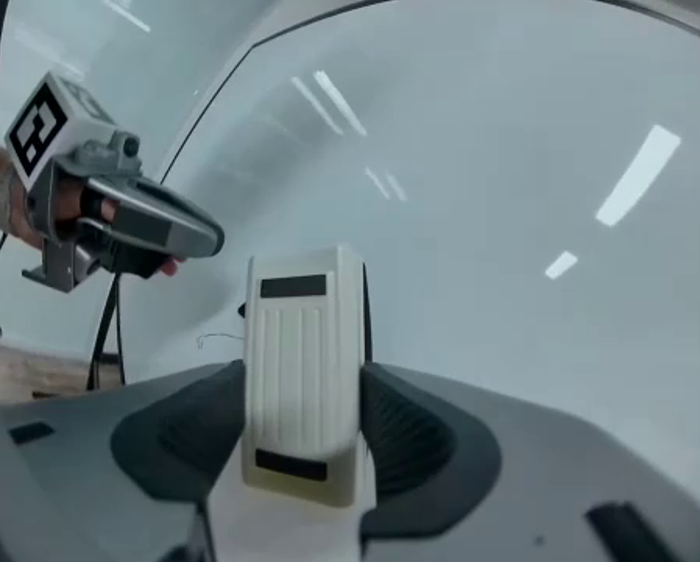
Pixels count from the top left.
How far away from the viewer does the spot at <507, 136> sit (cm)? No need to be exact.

13 cm

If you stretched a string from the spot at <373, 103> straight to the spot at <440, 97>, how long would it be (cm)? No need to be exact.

7 cm

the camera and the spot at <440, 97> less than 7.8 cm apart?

No

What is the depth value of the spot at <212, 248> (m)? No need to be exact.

0.15 m

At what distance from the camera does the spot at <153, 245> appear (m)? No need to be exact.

0.12 m

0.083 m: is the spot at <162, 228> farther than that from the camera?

Yes

